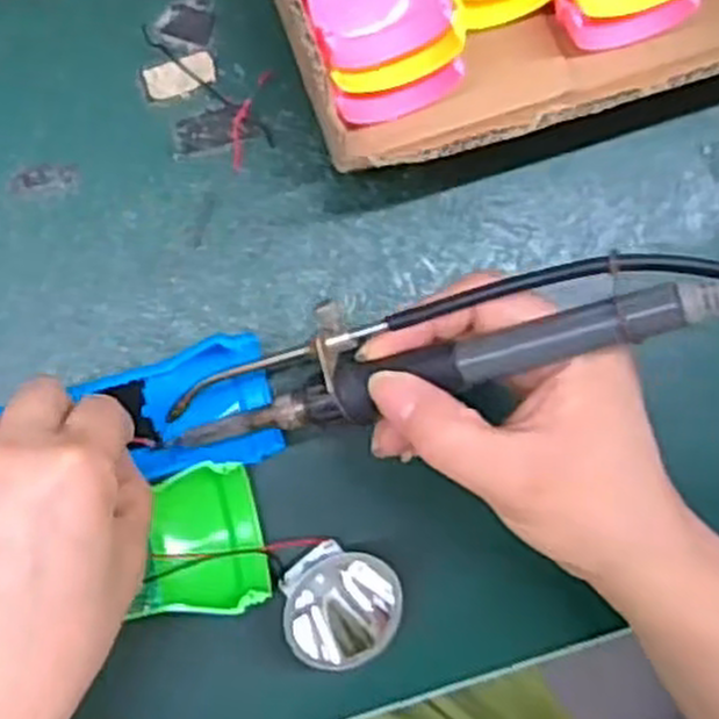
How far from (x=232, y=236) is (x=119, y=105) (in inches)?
2.93

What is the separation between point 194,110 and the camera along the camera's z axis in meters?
0.370

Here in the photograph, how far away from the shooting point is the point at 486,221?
38.8cm

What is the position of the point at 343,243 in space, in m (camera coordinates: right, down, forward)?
(-0.008, -0.049, 0.380)

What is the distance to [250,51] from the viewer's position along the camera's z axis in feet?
1.229

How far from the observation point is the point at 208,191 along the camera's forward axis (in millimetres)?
371

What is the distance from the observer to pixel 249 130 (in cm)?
37.2

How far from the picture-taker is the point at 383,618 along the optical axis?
34.9cm

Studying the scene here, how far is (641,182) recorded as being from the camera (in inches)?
15.72

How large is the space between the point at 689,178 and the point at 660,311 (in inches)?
6.14

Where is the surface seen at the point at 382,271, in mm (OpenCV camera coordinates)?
(8, -38, 382)

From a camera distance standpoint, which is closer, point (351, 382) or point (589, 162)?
point (351, 382)

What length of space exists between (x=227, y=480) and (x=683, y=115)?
0.792 feet

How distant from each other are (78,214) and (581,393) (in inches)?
8.05

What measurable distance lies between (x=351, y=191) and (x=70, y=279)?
12.2 cm

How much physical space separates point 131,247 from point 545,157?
0.176m

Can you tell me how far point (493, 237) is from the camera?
38.8 centimetres

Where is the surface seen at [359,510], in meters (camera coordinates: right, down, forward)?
(-0.003, 0.057, 0.380)

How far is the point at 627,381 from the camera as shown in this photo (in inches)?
11.75
